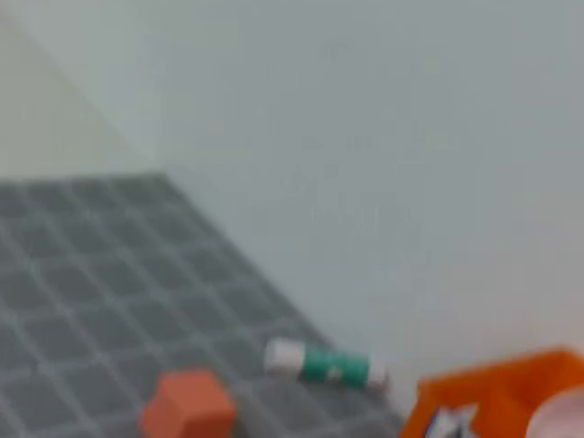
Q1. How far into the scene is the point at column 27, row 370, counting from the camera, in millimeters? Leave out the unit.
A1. 601

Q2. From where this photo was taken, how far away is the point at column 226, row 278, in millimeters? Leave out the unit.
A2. 757

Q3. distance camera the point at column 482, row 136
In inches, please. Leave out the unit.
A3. 25.8

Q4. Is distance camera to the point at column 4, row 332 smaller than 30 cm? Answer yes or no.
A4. No

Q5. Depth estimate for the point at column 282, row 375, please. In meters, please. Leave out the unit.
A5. 0.695

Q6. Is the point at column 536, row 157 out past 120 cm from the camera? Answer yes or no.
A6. No

